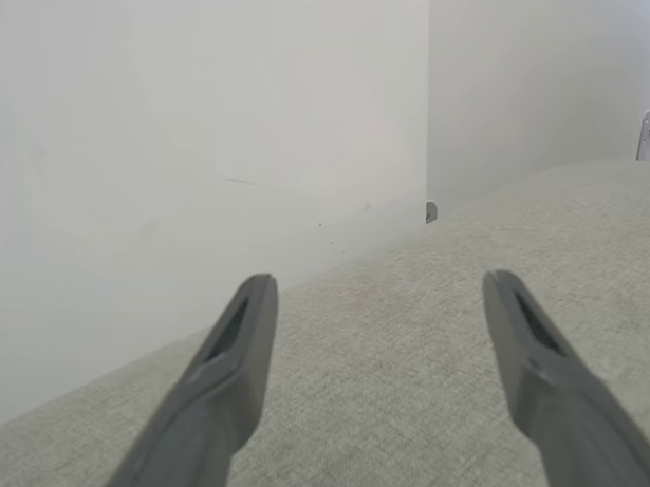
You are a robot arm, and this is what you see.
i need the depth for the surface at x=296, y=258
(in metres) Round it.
Its depth is about 0.51 metres.

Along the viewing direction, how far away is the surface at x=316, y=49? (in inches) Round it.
About 19 inches.

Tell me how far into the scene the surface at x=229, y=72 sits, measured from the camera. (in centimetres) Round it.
It's 42 centimetres away.

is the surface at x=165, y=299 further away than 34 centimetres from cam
yes

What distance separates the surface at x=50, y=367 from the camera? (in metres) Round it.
Its depth is about 0.38 metres.

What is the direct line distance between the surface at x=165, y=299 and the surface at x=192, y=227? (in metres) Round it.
Around 0.06 metres, point to point.

